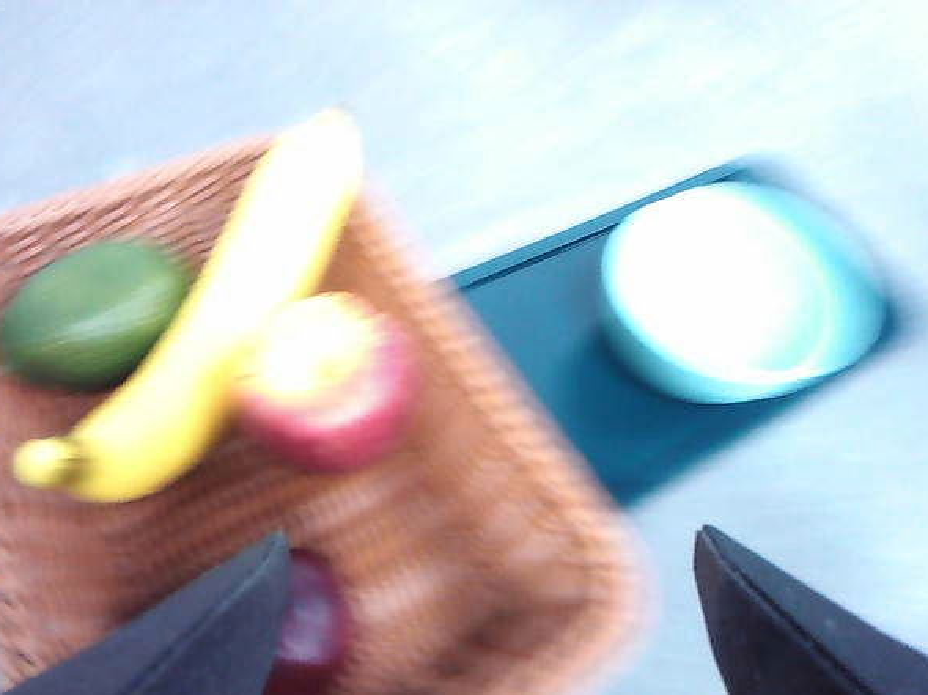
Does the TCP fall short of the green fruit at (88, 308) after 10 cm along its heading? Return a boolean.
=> true
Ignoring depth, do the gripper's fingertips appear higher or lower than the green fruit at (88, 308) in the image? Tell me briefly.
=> The gripper's fingertips are lower in the image.
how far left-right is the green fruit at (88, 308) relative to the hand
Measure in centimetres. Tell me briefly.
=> That's 17.1 cm to the left.
